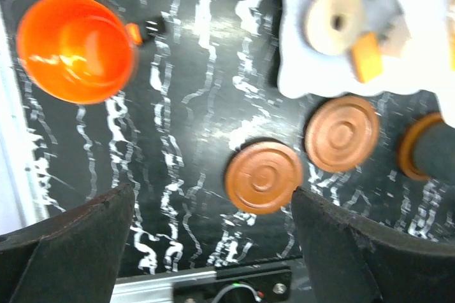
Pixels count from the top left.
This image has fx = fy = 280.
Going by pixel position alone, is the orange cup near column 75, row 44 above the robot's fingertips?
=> Yes.
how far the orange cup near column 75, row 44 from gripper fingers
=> 23.9 centimeters.
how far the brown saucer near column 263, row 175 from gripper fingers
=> 24.1 centimeters.
